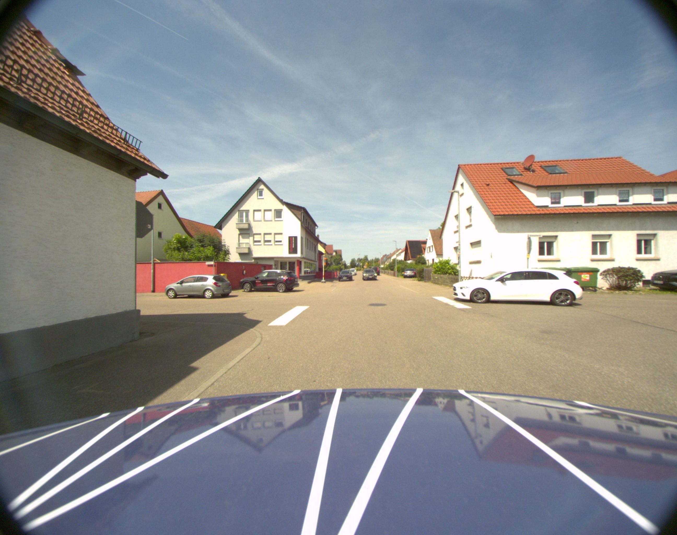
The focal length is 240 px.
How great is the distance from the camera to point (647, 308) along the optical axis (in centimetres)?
917

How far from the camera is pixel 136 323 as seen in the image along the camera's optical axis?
5.17 meters

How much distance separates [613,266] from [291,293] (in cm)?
1989

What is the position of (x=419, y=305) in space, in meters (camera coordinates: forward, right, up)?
(10.50, 3.50, -1.55)

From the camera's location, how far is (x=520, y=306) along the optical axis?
9.69 metres

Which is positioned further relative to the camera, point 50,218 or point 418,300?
point 418,300

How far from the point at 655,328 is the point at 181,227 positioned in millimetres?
34695

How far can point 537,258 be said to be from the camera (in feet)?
46.3

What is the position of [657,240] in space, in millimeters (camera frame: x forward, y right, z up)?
(13568, 18107, 1667)

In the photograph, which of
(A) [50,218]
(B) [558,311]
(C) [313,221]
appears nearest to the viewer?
(A) [50,218]

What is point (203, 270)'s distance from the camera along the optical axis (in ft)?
59.9

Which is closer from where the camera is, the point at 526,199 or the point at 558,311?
the point at 558,311

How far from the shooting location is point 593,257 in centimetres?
1462

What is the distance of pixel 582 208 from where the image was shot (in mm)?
13996

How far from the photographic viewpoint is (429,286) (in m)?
18.4

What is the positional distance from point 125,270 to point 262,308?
5677mm

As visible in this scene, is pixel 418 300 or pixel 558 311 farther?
pixel 418 300

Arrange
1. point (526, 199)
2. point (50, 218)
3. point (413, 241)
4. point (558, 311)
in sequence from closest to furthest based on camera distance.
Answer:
point (50, 218), point (558, 311), point (526, 199), point (413, 241)

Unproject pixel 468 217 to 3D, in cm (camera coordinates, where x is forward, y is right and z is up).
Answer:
(1816, 985, 398)

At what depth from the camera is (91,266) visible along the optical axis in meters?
4.33

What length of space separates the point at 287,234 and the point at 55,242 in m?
23.8

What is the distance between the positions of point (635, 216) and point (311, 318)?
1931cm

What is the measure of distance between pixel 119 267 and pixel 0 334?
6.26 feet
